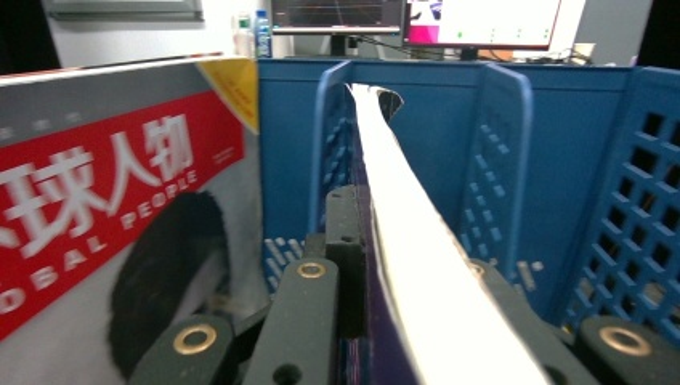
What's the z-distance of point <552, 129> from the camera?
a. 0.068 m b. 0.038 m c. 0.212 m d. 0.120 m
c
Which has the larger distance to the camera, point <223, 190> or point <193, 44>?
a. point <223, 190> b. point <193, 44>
b
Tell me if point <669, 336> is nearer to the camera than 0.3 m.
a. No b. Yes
b
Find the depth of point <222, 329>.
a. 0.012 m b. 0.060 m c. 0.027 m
b
